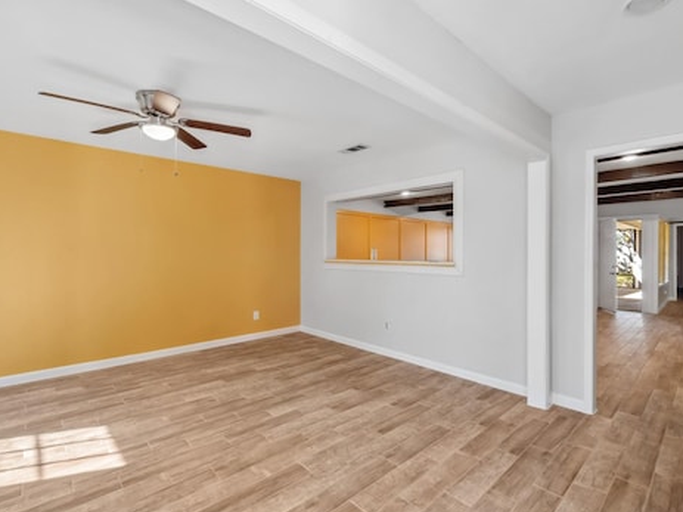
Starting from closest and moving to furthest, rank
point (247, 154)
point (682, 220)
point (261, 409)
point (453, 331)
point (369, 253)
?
point (261, 409) < point (453, 331) < point (247, 154) < point (369, 253) < point (682, 220)

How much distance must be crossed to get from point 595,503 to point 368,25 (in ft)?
8.49

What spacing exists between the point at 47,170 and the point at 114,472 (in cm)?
333

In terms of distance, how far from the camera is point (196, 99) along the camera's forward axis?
285 cm

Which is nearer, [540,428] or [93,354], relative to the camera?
[540,428]

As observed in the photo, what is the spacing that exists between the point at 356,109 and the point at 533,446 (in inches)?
113

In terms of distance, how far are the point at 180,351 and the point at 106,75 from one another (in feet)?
11.2

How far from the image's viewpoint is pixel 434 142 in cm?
376

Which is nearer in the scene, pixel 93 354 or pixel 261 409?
pixel 261 409

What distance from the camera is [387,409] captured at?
294cm

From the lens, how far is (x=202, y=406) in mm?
3147

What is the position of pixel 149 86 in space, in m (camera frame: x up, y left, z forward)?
(1.22, 1.35, 2.63)

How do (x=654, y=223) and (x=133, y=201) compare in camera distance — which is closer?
(x=133, y=201)

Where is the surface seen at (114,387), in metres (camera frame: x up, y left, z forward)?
(-1.30, 2.21, 3.66)

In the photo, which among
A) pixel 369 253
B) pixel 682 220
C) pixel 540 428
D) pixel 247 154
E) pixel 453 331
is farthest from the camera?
pixel 682 220

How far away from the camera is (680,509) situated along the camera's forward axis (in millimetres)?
1645

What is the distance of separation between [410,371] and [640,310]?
656cm

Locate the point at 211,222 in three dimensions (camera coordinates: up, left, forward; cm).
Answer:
(47, 177, 506)

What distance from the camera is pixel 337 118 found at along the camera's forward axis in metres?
3.13

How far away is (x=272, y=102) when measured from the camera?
2.83m

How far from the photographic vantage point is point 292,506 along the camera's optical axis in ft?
6.11

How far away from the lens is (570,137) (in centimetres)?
278

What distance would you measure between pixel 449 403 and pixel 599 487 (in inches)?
49.8
